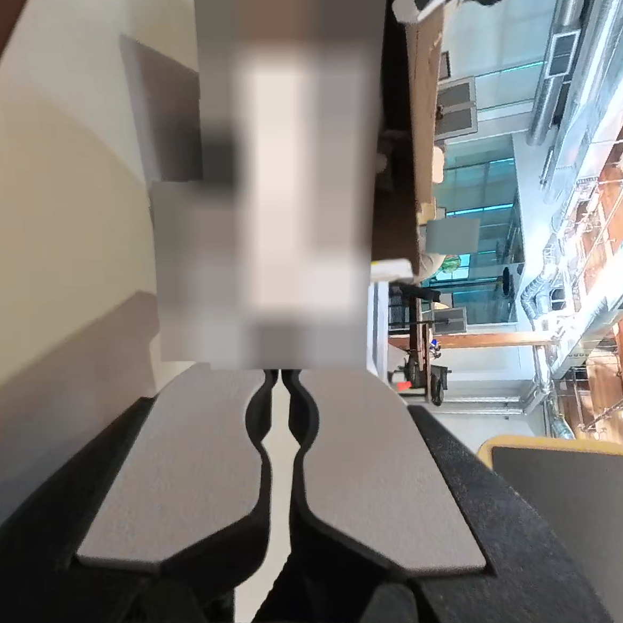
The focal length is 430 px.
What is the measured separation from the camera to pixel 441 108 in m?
2.123

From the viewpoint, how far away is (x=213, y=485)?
72 mm

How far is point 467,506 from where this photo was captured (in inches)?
2.85

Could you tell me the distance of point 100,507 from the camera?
65 mm

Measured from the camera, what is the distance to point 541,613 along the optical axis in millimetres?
57

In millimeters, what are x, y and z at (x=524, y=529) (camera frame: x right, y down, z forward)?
(34, 36, 69)

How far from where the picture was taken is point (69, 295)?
0.111 m

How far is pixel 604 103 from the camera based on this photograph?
551.0 cm

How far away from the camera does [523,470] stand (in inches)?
24.90

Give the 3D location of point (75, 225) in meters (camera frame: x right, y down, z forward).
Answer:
(-0.065, -0.022, 0.116)

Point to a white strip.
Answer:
(279,486)

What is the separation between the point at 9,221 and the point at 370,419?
9.3 cm
